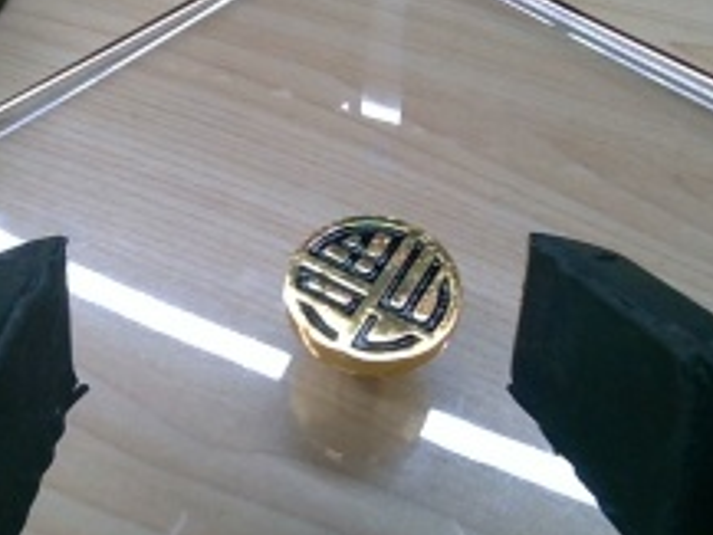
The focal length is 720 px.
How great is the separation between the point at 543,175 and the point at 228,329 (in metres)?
0.09

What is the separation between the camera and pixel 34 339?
0.07m

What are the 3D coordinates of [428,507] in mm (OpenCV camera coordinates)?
(13, 46, 145)

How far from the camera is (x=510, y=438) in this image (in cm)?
15.4

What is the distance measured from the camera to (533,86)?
215 mm

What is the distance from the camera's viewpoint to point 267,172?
0.622ft

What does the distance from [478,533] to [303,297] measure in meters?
0.06

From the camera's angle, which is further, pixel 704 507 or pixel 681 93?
pixel 681 93

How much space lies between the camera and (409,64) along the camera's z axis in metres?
0.22

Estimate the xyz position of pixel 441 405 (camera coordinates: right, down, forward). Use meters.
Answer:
(0.017, 0.029, 0.157)

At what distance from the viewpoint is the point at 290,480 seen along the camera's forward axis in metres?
0.14

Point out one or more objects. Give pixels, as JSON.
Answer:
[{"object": "clear lid", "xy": [589, 83]}]

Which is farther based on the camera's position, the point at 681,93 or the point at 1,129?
the point at 681,93

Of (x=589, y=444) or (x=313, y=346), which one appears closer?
(x=589, y=444)

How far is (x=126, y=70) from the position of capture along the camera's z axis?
0.686ft

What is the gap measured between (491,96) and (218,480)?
0.13 meters

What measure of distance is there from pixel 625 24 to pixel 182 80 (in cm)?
13.8

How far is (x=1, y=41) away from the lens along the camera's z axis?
214 millimetres
